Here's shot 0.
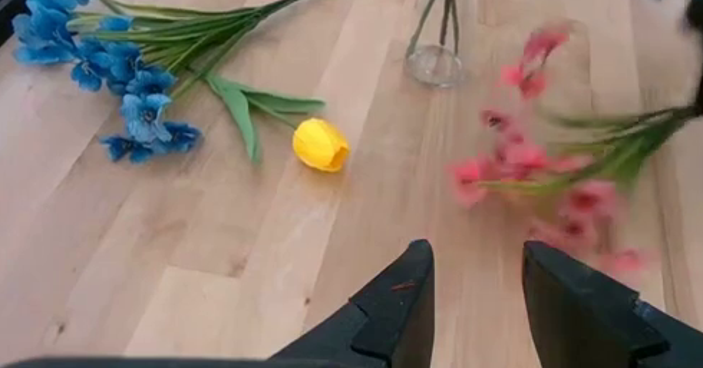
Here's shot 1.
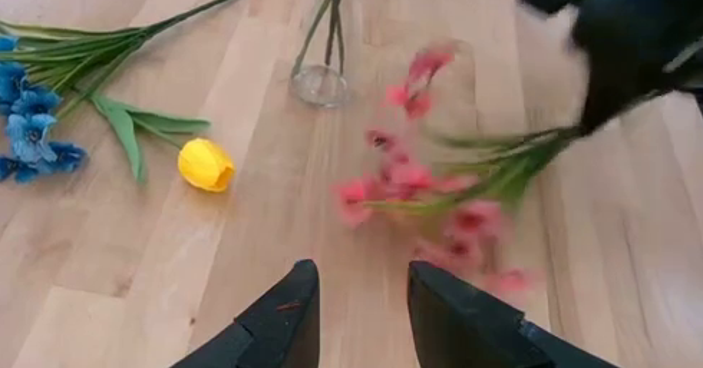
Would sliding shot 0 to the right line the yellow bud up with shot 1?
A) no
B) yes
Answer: A)
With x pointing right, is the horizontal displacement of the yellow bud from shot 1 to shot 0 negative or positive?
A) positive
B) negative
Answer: A)
